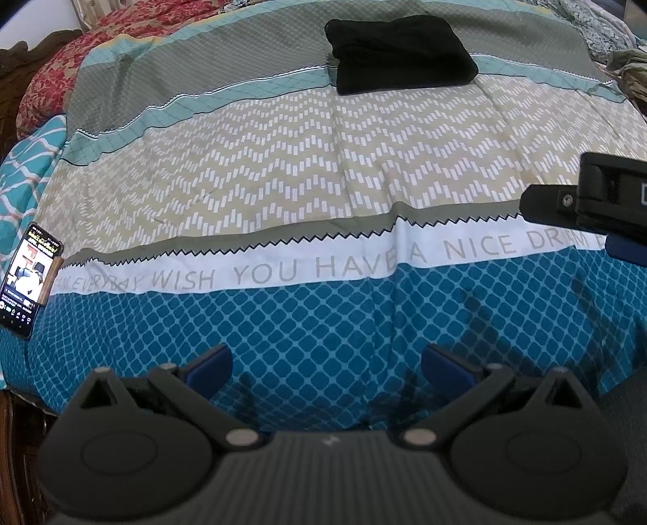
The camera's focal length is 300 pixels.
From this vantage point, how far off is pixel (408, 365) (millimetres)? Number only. 180
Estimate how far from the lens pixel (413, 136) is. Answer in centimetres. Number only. 29.8
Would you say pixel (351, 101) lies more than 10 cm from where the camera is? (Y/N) Y
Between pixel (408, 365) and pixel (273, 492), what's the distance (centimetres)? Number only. 15.0
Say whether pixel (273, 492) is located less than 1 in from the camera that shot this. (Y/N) N
